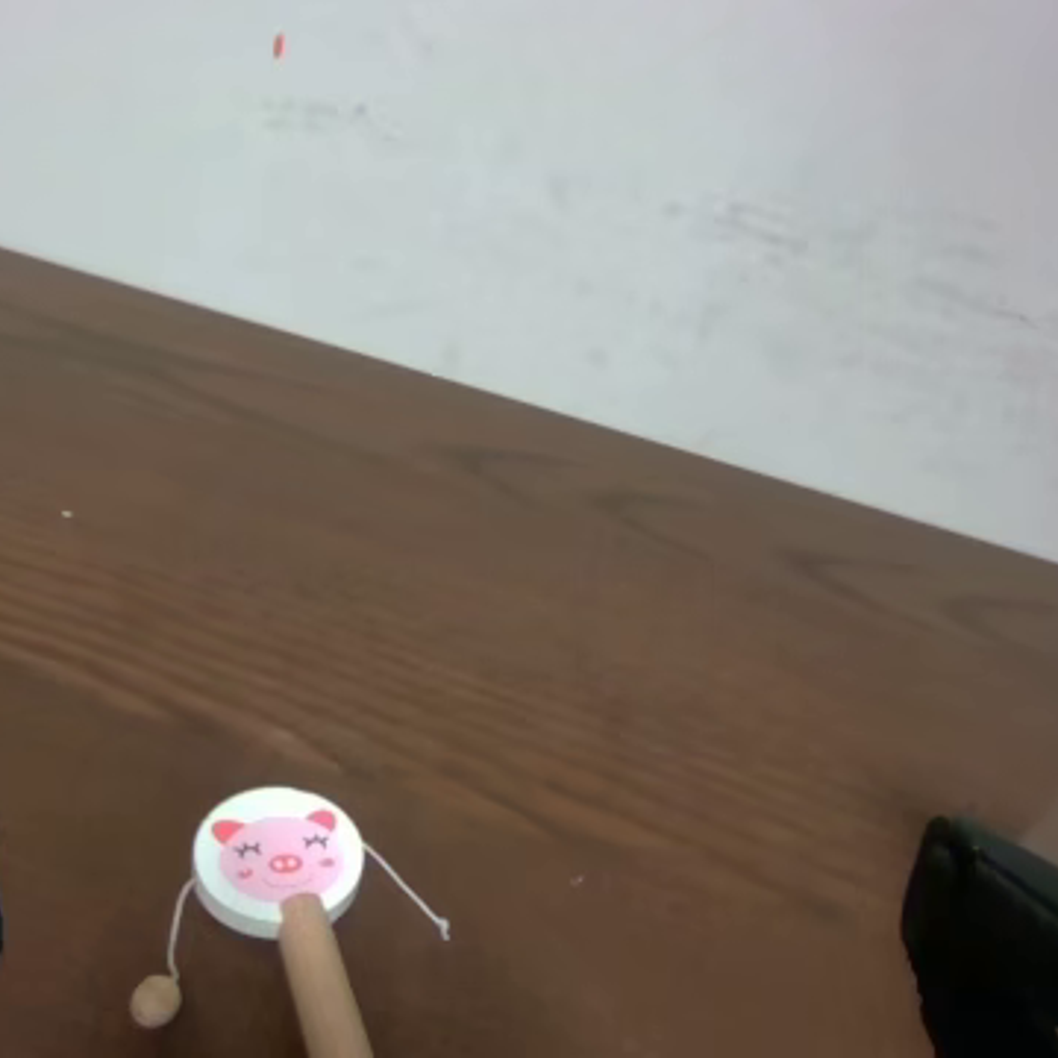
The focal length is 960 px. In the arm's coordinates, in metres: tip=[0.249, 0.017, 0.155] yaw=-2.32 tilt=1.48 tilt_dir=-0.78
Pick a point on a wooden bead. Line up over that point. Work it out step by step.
Wooden bead: pixel (154, 997)
Where the gripper would land: below the picture
Gap right in the picture ~ -0.032 m
Gap up in the picture ~ 0.077 m
Picture right, in the arm's axes = (cos(yaw), sin(yaw)) = (cos(-2.32), sin(-2.32)) = (-0.681, -0.732)
Picture up, in the arm's axes = (-sin(yaw), cos(yaw)) = (0.732, -0.681)
Move = gap right * picture right + gap up * picture up = -0.032 * (-0.681, -0.732) + 0.077 * (0.732, -0.681) = (0.078, -0.029) m
New position = tip + move = (0.249, 0.017) + (0.078, -0.029) = (0.327, -0.012) m
Distance to move = sqrt(0.078**2 + (-0.029)**2) = 0.083 m
Lined up to begin with (within 0.02 m)? 0.083 >= 0.02, so no
